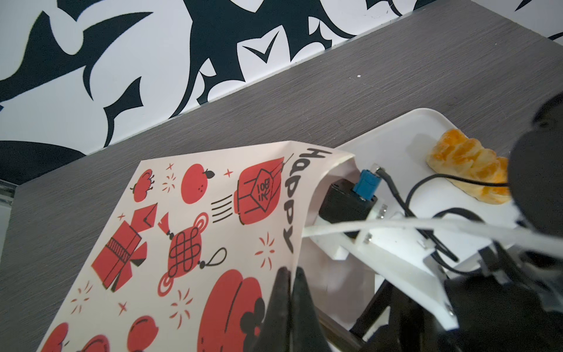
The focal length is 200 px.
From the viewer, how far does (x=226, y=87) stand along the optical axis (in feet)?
1.516

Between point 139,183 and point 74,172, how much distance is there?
0.796ft

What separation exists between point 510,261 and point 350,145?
24.9 centimetres

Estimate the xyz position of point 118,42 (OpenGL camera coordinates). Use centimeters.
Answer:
(-28.2, 19.3, -32.5)

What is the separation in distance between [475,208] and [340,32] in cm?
44.9

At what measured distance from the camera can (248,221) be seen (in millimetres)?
161

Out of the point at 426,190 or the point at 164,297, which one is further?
the point at 426,190

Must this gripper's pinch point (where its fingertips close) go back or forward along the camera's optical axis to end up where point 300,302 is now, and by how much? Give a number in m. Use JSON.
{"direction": "back", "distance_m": 0.022}

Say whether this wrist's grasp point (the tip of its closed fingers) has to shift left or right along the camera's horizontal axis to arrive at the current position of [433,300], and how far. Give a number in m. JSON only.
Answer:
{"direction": "right", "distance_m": 0.081}

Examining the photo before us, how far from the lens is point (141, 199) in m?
0.249

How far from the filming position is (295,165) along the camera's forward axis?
142mm

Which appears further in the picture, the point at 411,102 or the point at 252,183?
the point at 411,102

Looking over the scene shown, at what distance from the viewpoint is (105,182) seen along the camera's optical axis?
0.364 metres

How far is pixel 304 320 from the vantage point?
0.065 meters

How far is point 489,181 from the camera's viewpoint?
0.260 metres

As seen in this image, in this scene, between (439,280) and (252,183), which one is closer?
(439,280)

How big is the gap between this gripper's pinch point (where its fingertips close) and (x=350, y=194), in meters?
0.067

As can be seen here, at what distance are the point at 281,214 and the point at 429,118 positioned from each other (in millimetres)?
360

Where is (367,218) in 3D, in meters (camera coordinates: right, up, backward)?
(0.052, -0.031, -0.127)

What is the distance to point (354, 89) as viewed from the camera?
408mm

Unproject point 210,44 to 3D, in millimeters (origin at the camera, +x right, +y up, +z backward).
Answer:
(-152, 227, -385)

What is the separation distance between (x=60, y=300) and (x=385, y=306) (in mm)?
427

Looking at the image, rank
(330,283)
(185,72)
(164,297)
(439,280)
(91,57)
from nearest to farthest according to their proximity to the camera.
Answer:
(439,280) < (164,297) < (330,283) < (91,57) < (185,72)

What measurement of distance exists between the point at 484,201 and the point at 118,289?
0.464m

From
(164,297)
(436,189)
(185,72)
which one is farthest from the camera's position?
(185,72)

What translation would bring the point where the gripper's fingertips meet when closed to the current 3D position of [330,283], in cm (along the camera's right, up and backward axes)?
(5.5, -8.9, -16.1)

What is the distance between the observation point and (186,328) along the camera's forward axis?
0.151 m
